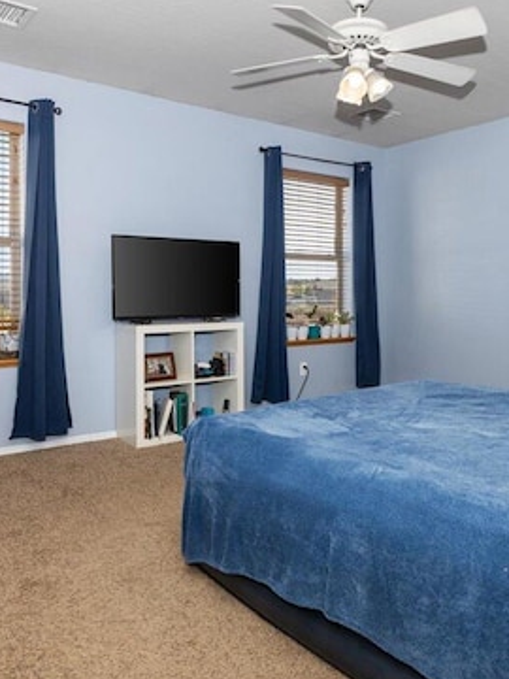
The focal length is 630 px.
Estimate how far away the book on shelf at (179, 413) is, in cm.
456.2
